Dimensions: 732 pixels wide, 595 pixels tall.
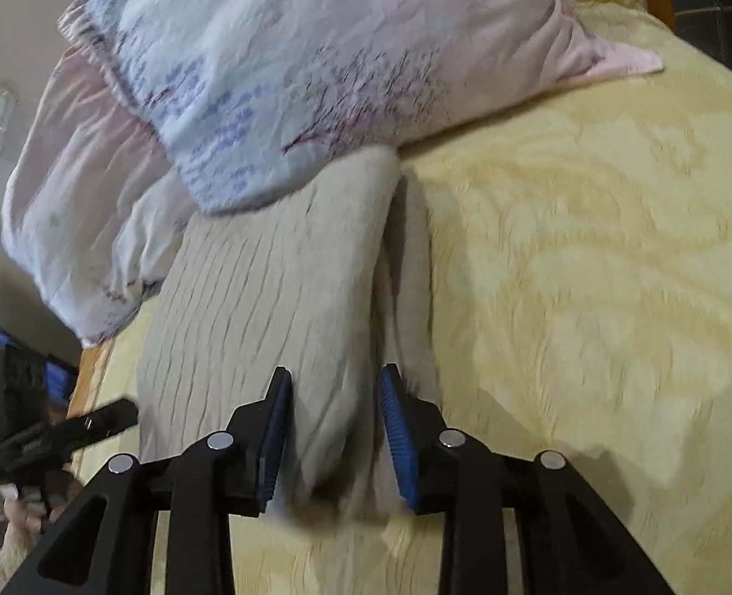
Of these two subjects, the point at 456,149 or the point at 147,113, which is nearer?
the point at 456,149

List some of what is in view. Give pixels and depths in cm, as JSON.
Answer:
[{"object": "bedspread", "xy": [584, 263], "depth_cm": 13.7}]

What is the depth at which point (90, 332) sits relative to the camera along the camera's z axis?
492 mm

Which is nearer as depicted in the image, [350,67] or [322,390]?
[322,390]

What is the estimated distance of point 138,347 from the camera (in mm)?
380

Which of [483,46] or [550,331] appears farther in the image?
[483,46]

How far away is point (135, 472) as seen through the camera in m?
0.06

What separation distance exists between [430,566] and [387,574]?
21 millimetres

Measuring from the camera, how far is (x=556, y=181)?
0.541 ft

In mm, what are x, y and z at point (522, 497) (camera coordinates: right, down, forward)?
(39, 48, 65)

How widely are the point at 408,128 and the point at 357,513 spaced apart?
0.24m

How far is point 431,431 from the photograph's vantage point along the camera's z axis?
0.277 ft

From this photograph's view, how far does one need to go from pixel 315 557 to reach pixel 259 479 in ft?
0.36

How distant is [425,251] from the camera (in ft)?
0.61

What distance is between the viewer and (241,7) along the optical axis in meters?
0.16

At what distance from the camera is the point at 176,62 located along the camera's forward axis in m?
0.20

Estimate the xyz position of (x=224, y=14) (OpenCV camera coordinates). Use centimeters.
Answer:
(-9.9, -21.0, 16.8)

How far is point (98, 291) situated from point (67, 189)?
17.7 centimetres
